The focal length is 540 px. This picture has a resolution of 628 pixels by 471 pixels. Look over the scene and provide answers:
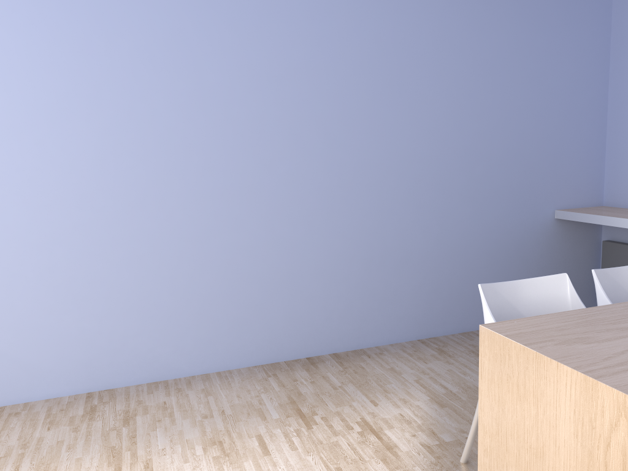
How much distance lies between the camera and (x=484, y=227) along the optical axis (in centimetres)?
388

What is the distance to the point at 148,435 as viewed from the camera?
264cm

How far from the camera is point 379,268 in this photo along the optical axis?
3.66m

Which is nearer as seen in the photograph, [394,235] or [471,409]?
[471,409]

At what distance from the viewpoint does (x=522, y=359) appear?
170cm

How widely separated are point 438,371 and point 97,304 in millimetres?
2040

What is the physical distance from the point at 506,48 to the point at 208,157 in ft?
7.17

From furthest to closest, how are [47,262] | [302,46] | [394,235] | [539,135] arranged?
[539,135]
[394,235]
[302,46]
[47,262]

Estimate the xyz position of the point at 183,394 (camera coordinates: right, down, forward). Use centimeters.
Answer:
(-74, 90, 309)

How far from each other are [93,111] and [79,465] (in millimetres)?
1795

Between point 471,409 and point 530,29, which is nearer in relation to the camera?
point 471,409

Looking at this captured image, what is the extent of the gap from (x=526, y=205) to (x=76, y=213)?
3.02 metres

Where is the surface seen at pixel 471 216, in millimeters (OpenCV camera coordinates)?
(1115, -136, 3839)

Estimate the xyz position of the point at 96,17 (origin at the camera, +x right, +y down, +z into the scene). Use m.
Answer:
(-1.16, -1.17, 2.91)

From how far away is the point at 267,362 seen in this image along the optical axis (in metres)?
3.49

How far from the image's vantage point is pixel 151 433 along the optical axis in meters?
2.66

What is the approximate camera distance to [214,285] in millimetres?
3313

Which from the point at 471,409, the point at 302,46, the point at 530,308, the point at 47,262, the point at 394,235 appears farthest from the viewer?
the point at 394,235

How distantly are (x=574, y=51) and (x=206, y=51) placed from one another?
2.65 meters

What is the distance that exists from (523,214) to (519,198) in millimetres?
126

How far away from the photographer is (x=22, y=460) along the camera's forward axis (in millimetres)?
2461

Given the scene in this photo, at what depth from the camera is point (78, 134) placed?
296cm

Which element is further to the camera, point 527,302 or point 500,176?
point 500,176
